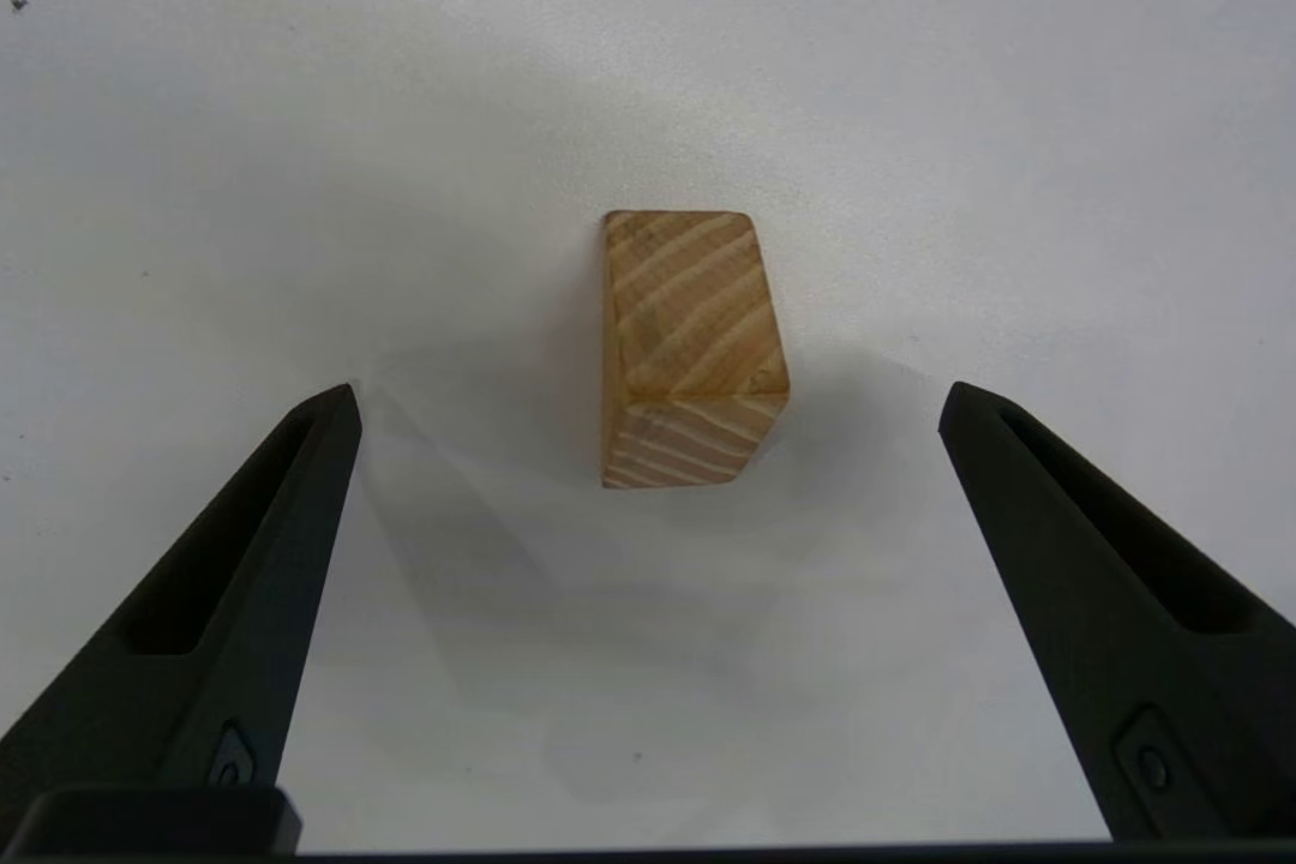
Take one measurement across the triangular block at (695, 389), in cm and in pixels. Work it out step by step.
Real span ≈ 4.7 cm
Opposite edges: (695, 485), (696, 212)
Apparent span = √((696 - 695)² + (485 - 212)²) = 273 px
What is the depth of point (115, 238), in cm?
11.9
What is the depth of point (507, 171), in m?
0.12
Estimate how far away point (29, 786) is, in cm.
6.1
